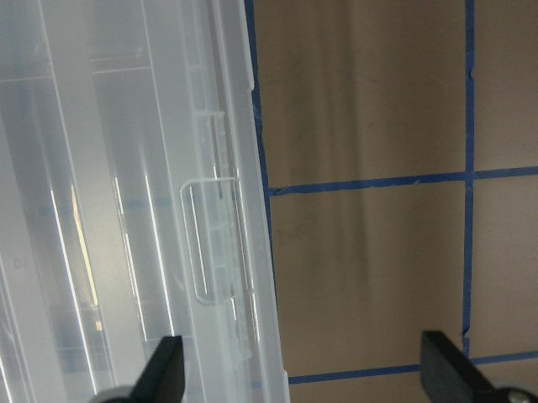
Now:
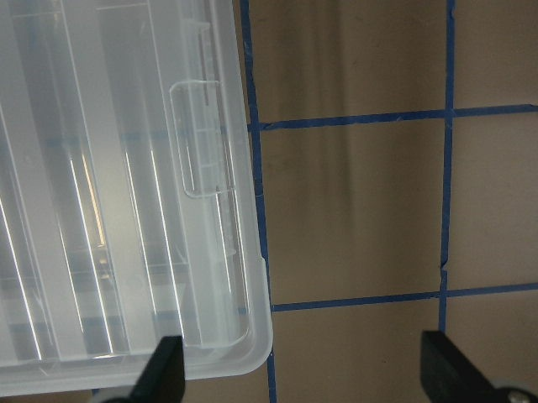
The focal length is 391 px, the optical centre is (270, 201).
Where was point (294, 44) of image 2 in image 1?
[306, 107]
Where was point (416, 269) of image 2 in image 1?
hidden
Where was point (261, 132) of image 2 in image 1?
[272, 197]
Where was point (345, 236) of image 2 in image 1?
[362, 304]
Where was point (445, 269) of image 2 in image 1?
[467, 336]
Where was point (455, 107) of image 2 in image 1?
[475, 169]
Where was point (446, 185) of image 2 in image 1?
[467, 249]
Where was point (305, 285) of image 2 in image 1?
[319, 356]
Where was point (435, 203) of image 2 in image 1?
[455, 268]
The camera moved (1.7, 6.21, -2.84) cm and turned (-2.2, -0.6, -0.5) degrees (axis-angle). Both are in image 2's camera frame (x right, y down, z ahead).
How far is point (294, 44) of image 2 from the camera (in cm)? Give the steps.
In image 1: (306, 107)
Lens distortion: small
With the camera's turn undone = (306, 107) rotated by (2.2, 0.6, 0.5) degrees = (311, 91)
Disparity in y = 91 − 44 = 47 px
Pixels from centre = 91 − 201 = -110 px
Depth = (focal length × move down − pixels from centre × move ahead) / disparity = (391 × 6.21 − (-110) × (-2.84)) / 47 = (2428.11 − 312.4) / 47 = 2115.71 / 47 = 45.0 cm
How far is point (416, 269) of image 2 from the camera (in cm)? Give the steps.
In image 1: hidden, so can't triangulate
Depth by eye ≈ 51.5 cm
